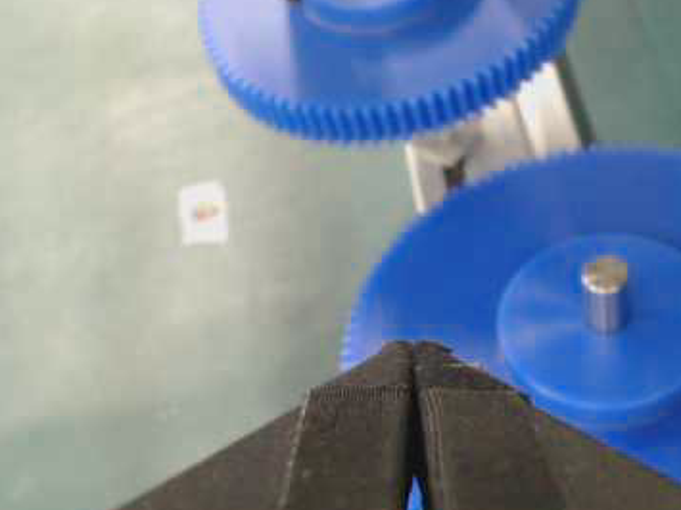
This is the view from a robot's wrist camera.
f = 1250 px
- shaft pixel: (605, 298)
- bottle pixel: Not in the image.
